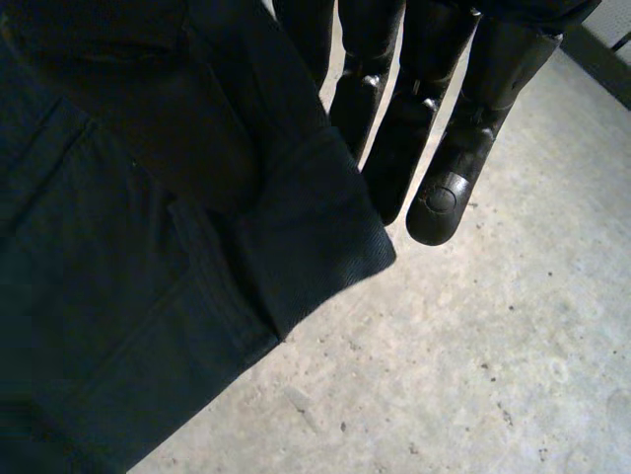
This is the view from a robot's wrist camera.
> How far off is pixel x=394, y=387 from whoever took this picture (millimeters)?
About 585mm.
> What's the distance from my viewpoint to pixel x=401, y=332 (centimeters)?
I'd estimate 62.8cm.
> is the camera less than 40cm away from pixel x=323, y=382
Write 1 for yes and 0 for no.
0
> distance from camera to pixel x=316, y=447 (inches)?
The camera is 20.5in from pixel x=316, y=447.
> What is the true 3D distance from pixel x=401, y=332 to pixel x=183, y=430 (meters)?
Around 0.349m.
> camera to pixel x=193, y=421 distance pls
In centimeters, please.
Looks like 49.8cm.
